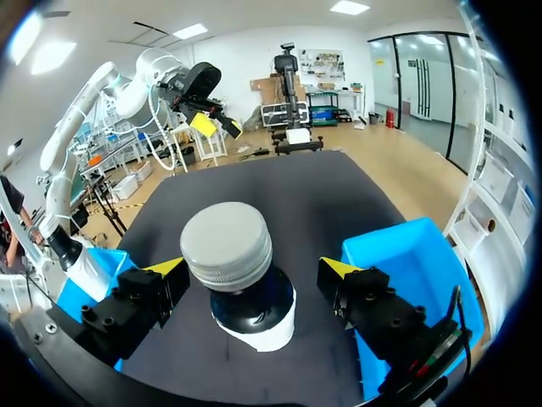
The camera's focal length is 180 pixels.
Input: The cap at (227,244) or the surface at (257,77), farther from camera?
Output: surface at (257,77)
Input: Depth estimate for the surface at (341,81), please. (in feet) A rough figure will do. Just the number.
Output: 11
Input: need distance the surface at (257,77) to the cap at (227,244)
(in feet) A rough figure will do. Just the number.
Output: 14
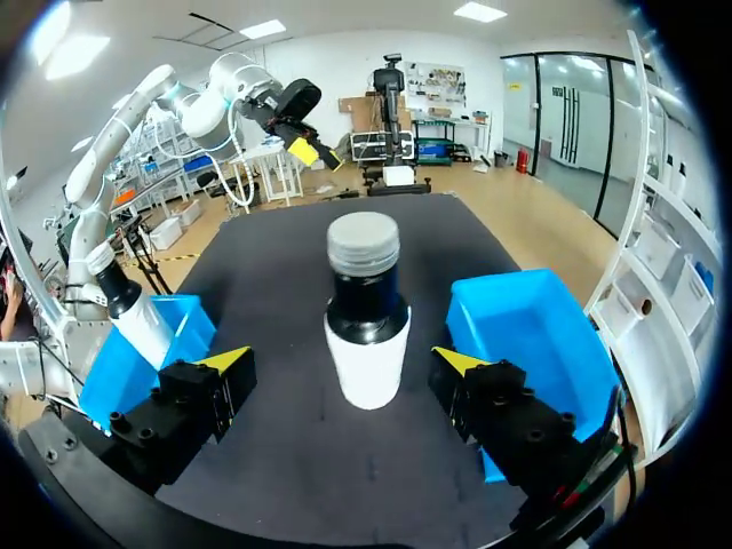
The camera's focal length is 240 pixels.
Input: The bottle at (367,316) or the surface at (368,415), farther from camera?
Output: surface at (368,415)
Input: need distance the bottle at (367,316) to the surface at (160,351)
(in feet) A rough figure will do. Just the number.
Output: 1
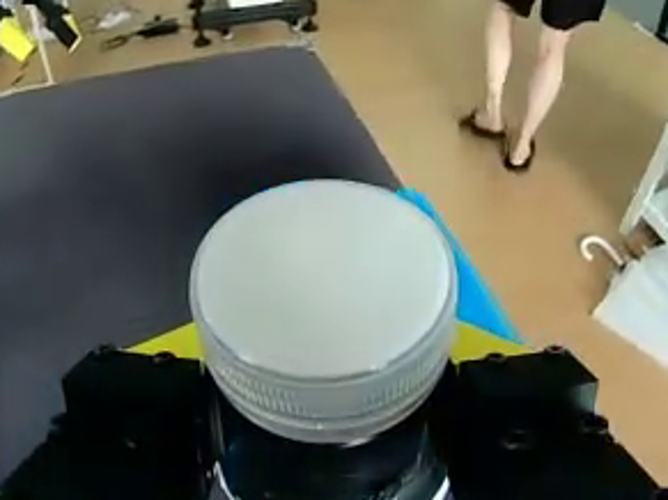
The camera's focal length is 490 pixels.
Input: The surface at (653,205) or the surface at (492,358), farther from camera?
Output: surface at (653,205)
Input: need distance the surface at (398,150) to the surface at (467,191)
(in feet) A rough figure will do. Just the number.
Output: 1
